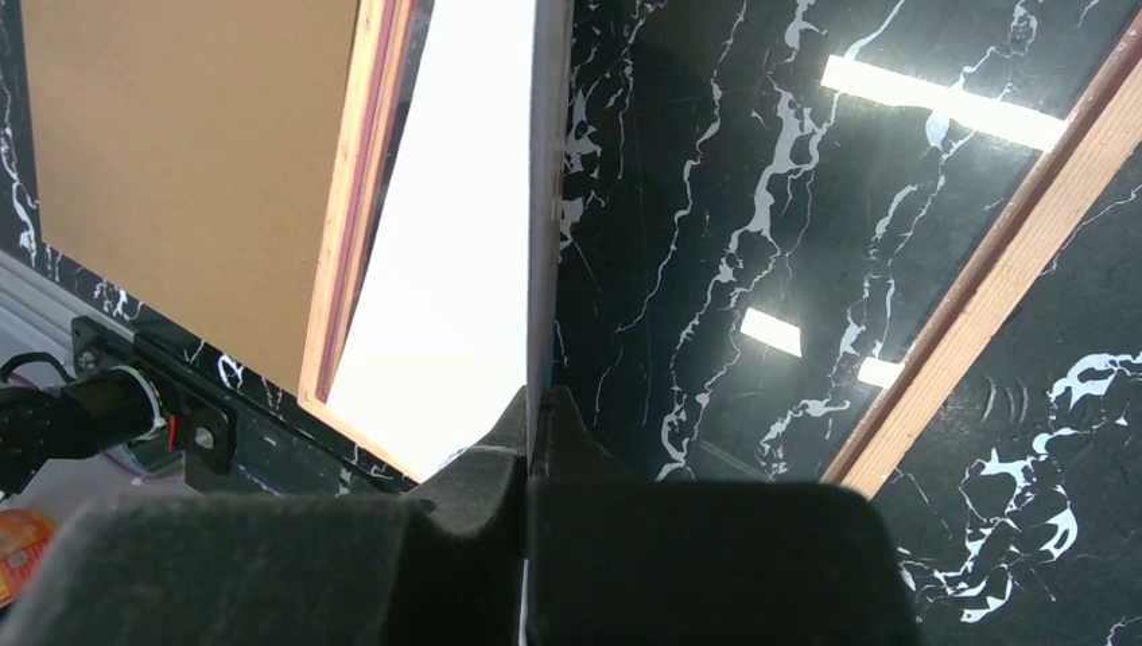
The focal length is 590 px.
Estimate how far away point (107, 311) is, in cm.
50.9
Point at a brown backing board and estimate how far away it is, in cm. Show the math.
Pixel: (1072, 174)
Edges: (980, 245), (1033, 281)
Size in pixels = sqrt((1033 - 980)^2 + (281 - 245)^2) = 64 px
Real size: about 2.5 cm
Depth = focal length * real size / size in pixels = 590 * 2.5 / 64 = 23.0 cm
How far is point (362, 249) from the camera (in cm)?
36.5
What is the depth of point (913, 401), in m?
0.267
